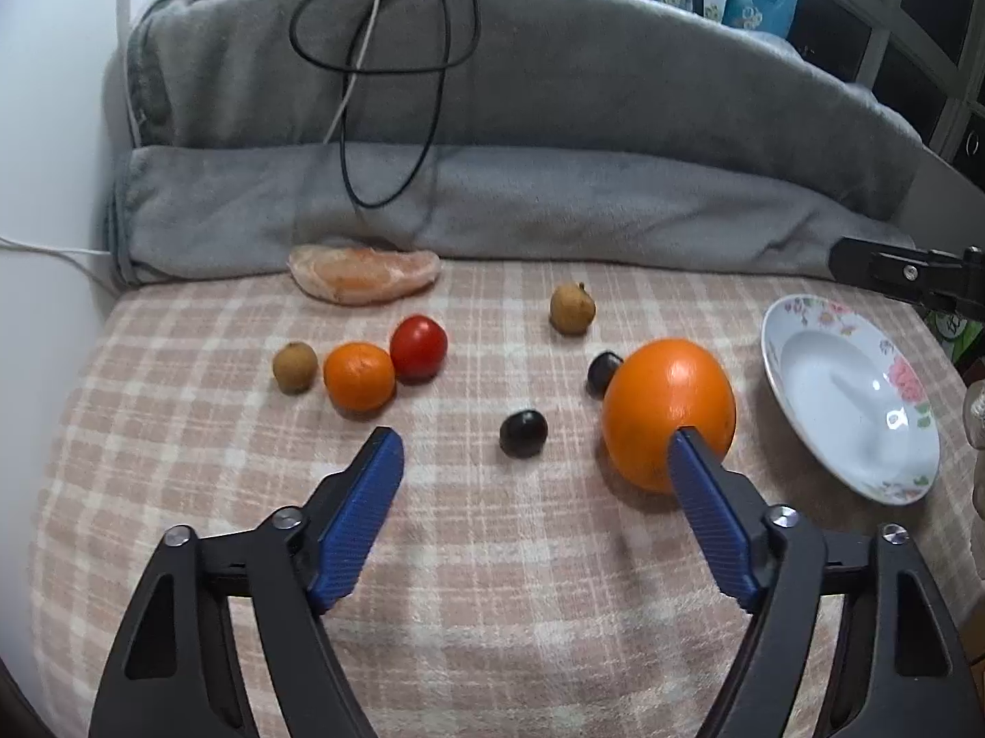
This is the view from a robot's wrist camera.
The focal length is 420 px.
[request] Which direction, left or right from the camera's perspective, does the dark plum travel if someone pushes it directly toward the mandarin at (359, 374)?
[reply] left
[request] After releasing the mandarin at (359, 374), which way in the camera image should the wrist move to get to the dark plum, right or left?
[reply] right
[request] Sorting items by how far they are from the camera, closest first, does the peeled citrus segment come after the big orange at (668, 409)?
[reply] yes
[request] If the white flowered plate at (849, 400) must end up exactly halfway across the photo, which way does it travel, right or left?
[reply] left
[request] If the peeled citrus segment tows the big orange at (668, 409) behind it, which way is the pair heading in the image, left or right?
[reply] left
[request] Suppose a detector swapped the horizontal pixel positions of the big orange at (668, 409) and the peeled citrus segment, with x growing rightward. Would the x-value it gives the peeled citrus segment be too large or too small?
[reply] too large
